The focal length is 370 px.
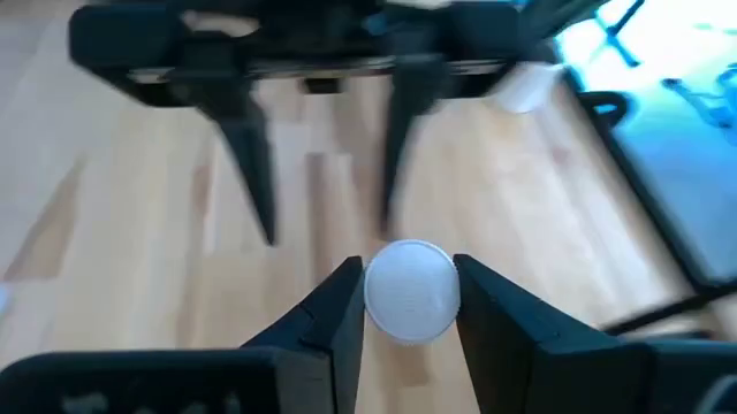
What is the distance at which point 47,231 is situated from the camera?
277 mm

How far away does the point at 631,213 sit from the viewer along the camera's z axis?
454 mm

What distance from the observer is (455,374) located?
0.293 m

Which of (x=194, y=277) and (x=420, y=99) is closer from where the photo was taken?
(x=420, y=99)

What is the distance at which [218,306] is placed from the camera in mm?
278

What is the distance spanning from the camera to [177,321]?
0.265 m

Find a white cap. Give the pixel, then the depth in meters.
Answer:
[411,291], 0.097 meters

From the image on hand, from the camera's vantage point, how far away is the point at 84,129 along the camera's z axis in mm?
333

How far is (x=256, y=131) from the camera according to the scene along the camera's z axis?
6.81 inches

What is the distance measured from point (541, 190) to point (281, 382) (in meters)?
0.449

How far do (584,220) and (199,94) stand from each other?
416 mm

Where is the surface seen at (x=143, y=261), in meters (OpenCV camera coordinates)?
(-0.178, 0.041, 0.282)

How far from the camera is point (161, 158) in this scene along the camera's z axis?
33.6cm

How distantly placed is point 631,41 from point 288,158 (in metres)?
3.278

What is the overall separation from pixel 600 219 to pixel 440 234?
211 millimetres

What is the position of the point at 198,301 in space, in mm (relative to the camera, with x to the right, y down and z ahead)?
(-132, 70, 276)

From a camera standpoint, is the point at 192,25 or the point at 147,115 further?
the point at 147,115

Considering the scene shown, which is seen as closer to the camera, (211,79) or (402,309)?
(402,309)
